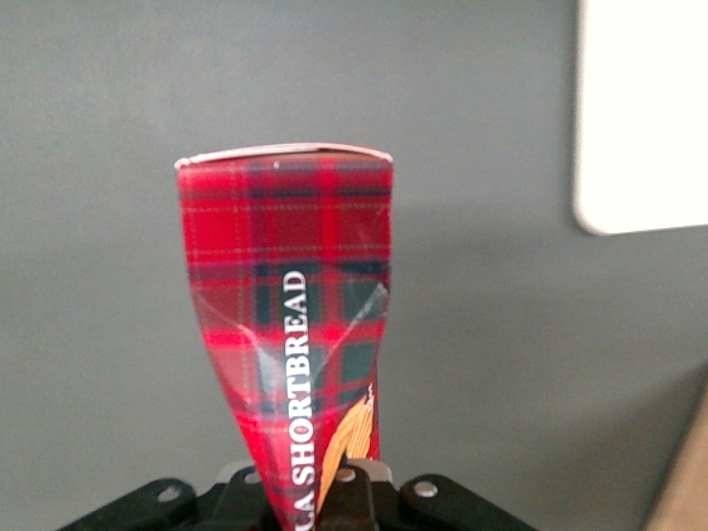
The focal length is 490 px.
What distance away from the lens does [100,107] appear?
1.336 ft

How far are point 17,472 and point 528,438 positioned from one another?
531 millimetres

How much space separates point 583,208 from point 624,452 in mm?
281

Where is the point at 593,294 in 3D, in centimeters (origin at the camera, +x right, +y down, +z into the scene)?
(23.7, 2.9, 48.7)

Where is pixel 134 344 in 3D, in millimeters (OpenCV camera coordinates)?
(-210, 76, 460)

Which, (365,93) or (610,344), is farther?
(610,344)

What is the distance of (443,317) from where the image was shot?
47.8 centimetres

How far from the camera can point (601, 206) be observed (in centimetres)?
46.3

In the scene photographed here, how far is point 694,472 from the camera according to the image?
0.525 m

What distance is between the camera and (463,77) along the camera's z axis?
425 millimetres

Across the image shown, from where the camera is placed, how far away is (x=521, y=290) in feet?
1.572

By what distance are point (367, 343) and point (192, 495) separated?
2.06 inches

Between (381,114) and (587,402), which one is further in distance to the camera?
(587,402)

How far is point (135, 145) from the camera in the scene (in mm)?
417

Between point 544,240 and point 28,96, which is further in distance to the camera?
point 544,240

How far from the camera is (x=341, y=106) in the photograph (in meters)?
0.423

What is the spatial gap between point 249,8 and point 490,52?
0.671ft

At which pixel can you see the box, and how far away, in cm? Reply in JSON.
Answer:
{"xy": [293, 332], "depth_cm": 9.7}
